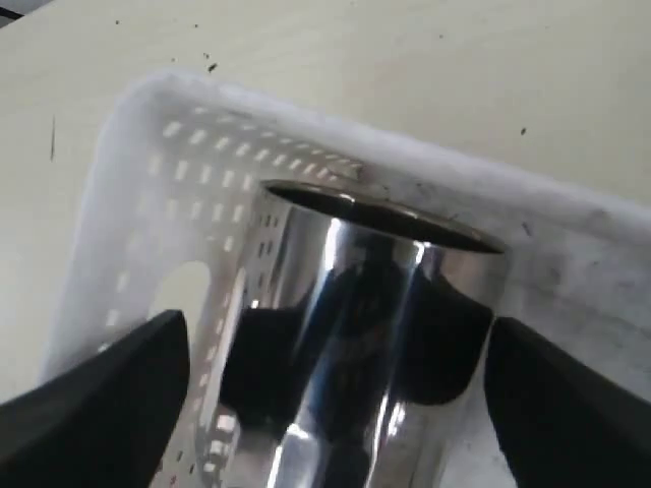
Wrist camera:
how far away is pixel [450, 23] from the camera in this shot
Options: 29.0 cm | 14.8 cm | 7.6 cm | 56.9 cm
14.8 cm
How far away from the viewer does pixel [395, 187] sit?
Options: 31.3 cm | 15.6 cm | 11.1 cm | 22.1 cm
15.6 cm
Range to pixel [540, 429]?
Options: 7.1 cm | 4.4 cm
7.1 cm
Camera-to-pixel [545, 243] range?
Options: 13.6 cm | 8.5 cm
13.6 cm
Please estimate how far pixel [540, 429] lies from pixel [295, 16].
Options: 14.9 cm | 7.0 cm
14.9 cm
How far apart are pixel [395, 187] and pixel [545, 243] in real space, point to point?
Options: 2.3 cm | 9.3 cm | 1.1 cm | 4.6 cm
4.6 cm
